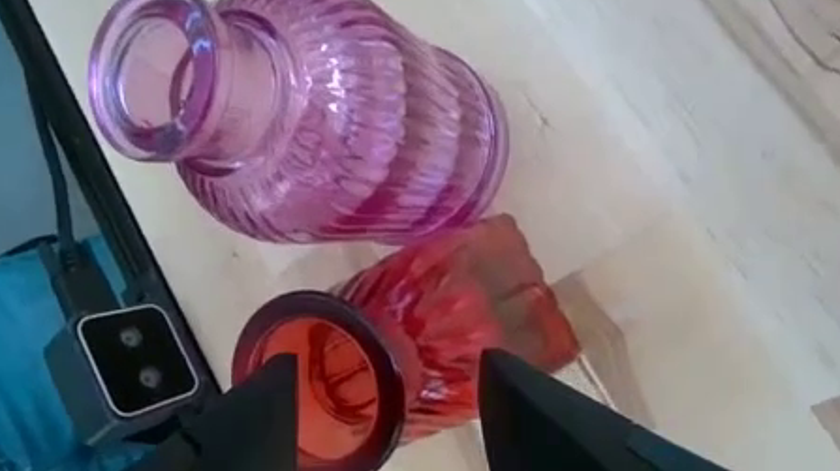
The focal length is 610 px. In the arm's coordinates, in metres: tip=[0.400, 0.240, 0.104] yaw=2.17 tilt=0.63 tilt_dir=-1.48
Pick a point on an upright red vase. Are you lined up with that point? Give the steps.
Upright red vase: at (444, 340)
Going straight down, the gripper lands at: (395, 377)
Offset right in the picture ≈ -0.003 m
Offset up in the picture ≈ 0.002 m
Picture right, in the arm's axes = (cos(yaw), sin(yaw)) = (cos(2.17), sin(2.17)) = (-0.564, 0.826)
Picture up, in the arm's axes = (-sin(yaw), cos(yaw)) = (-0.826, -0.564)
Move = offset right · picture right + offset up · picture up = -0.003 · (-0.564, 0.826) + 0.002 · (-0.826, -0.564) = (0.000, -0.004) m
Goal = tip + move = (0.400, 0.240) + (0.000, -0.004) = (0.400, 0.236) m
Distance to move = √(0.000² + (-0.004)²) = 0.004 m
Lined up (within 0.02 m)? 0.004 < 0.02, so yes
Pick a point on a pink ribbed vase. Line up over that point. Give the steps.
Pink ribbed vase: at (303, 104)
Going straight down, the gripper lands at: (395, 377)
Offset right in the picture ≈ -0.022 m
Offset up in the picture ≈ 0.051 m
Picture right, in the arm's axes = (cos(yaw), sin(yaw)) = (cos(2.17), sin(2.17)) = (-0.564, 0.826)
Picture up, in the arm's axes = (-sin(yaw), cos(yaw)) = (-0.826, -0.564)
Move = offset right · picture right + offset up · picture up = -0.022 · (-0.564, 0.826) + 0.051 · (-0.826, -0.564) = (-0.030, -0.047) m
Goal = tip + move = (0.400, 0.240) + (-0.030, -0.047) = (0.370, 0.193) m
Distance to move = √((-0.030)² + (-0.047)²) = 0.056 m
Lined up already (within 0.02 m)? 0.056 ≥ 0.02, so no
